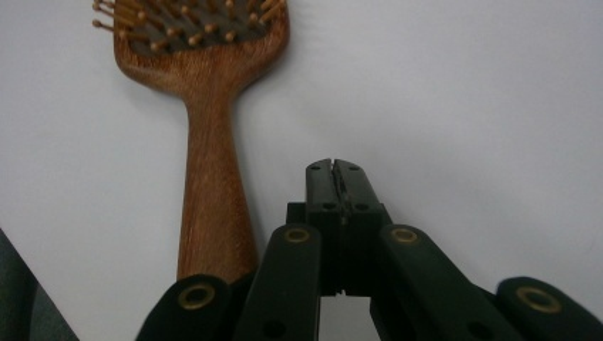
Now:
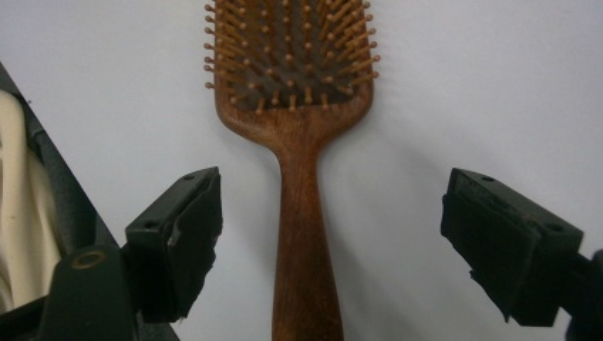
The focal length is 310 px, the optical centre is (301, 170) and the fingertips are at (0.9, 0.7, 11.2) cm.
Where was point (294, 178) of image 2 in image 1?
[201, 120]
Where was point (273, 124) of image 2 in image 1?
[178, 66]
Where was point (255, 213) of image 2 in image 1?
[164, 170]
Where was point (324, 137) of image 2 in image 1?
[236, 77]
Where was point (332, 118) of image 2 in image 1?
[243, 57]
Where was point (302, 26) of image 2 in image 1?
out of view
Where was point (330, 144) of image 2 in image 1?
[248, 91]
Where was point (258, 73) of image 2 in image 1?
[156, 11]
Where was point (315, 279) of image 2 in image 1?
[224, 226]
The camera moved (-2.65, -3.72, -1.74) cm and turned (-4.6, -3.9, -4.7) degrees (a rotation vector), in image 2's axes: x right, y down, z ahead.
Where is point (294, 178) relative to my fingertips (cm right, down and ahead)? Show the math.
Same point in image 1: (201, 120)
Lens distortion: small
With the camera's turn undone = (201, 120) rotated by (4.6, 3.9, 4.7) degrees = (228, 88)
Shift in y = 88 - 178 = -90 px
Pixels from centre = 88 - 170 = -82 px
Depth = (focal length · move down - pixels from centre · move ahead) / shift = (310 · (-3.72) - (-82) · (-1.74)) / (-90) = (-1153.2 - 142.68) / (-90) = -1295.88 / (-90) = 14.4 cm
Right of the camera = (x - centre x) · depth / focal length = (294 - 301) · 14.4 / 310 = -0.3 cm
Down from the camera = (y - centre y) · depth / focal length = (178 - 170) · 14.4 / 310 = 0.4 cm
From the fingertips = (right, down, depth) - fingertips = (-0.3, 0.4, 14.4) - (0.9, 0.7, 11.2) = (-1.2, -0.3, 3.2) cm
If I closed now, would that point be between the fingertips? no
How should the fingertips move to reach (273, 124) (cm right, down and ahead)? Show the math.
Same point in image 1: (178, 66)
Lens distortion: small
With the camera's turn undone = (178, 66) rotated by (4.6, 3.9, 4.7) degrees = (208, 31)
Shift in y = 31 - 124 = -93 px
Pixels from centre = 31 - 170 = -139 px
Depth = (focal length · move down - pixels from centre · move ahead) / shift = (310 · (-3.72) - (-139) · (-1.74)) / (-93) = (-1153.2 - 241.86) / (-93) = -1395.06 / (-93) = 15.0 cm
Right of the camera = (x - centre x) · depth / focal length = (273 - 301) · 15.0 / 310 = -1.4 cm
Down from the camera = (y - centre y) · depth / focal length = (124 - 170) · 15.0 / 310 = -2.2 cm
From the fingertips = (right, down, depth) - fingertips = (-1.4, -2.2, 15.0) - (0.9, 0.7, 11.2) = (-2.3, -2.9, 3.8) cm
If I closed now, would that point be between the fingertips? no
